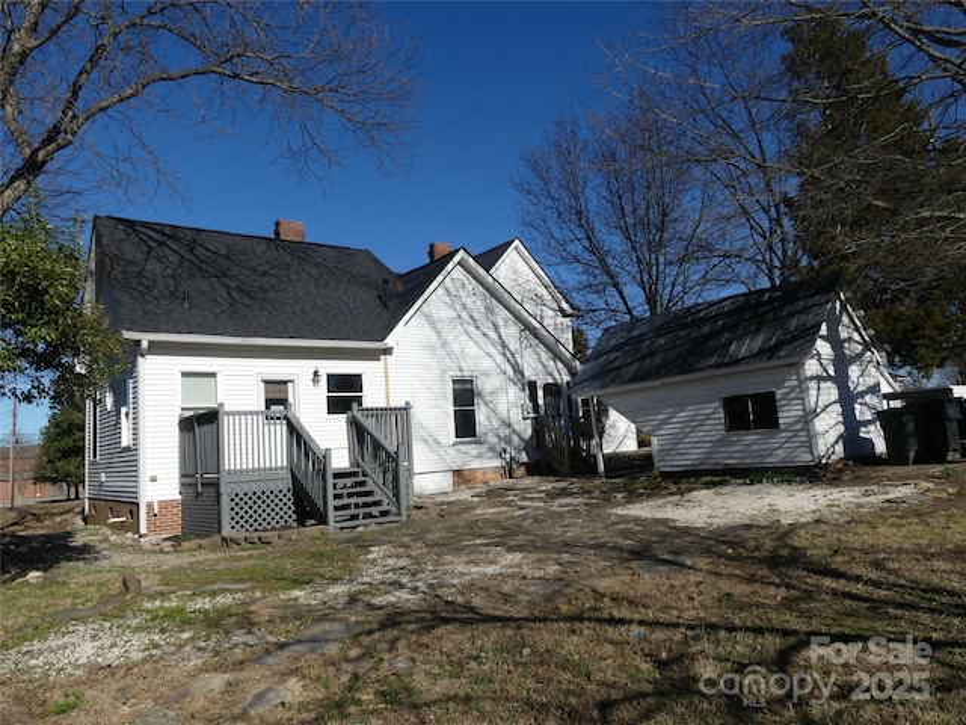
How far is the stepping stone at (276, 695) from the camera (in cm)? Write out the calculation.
Opposite edges: (244, 707), (301, 687)
Real size ≈ 36.9 cm
Size in pixels = √((301 − 244)² + (707 − 687)²) = 60 px
Focal length ≈ 690 px
Depth = focal length × real size / size in pixels = 690 × 36.9 / 60 = 424.4 cm
